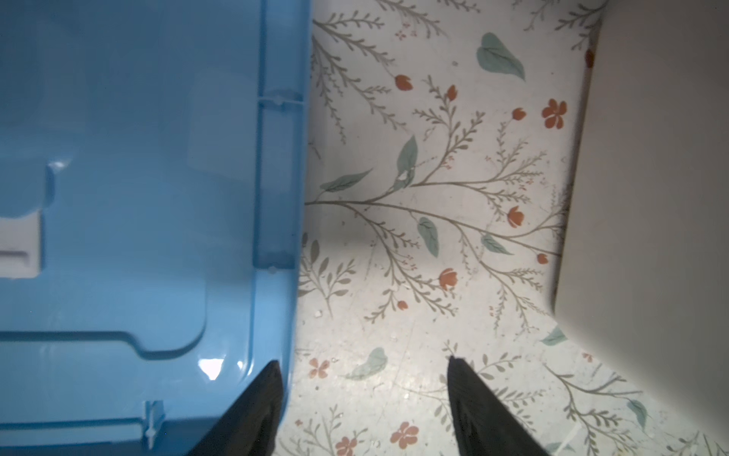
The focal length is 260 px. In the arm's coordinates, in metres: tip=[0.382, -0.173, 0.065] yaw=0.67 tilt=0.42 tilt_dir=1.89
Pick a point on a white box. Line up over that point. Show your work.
White box: pixel (650, 198)
Where the gripper would land: (348, 318)
Offset right in the picture ~ 0.126 m
Offset up in the picture ~ 0.061 m
Picture right, in the arm's axes = (cos(yaw), sin(yaw)) = (cos(0.67), sin(0.67)) = (0.784, 0.621)
Picture up, in the arm's axes = (-sin(yaw), cos(yaw)) = (-0.621, 0.784)
Move = offset right * picture right + offset up * picture up = 0.126 * (0.784, 0.621) + 0.061 * (-0.621, 0.784) = (0.061, 0.126) m
New position = tip + move = (0.382, -0.173) + (0.061, 0.126) = (0.443, -0.047) m
Length of the move = sqrt(0.061**2 + 0.126**2) = 0.140 m
Lined up before the move (within 0.02 m)? 0.140 >= 0.02, so no
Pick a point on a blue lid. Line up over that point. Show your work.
Blue lid: pixel (138, 198)
Where the gripper would land: (348, 318)
Offset right in the picture ~ -0.098 m
Offset up in the picture ~ 0.062 m
Picture right, in the arm's axes = (cos(yaw), sin(yaw)) = (cos(0.67), sin(0.67)) = (0.784, 0.621)
Picture up, in the arm's axes = (-sin(yaw), cos(yaw)) = (-0.621, 0.784)
Move = offset right * picture right + offset up * picture up = -0.098 * (0.784, 0.621) + 0.062 * (-0.621, 0.784) = (-0.115, -0.012) m
New position = tip + move = (0.382, -0.173) + (-0.115, -0.012) = (0.267, -0.185) m
Length of the move = sqrt((-0.115)**2 + (-0.012)**2) = 0.116 m
Lined up before the move (within 0.02 m)? 0.116 >= 0.02, so no
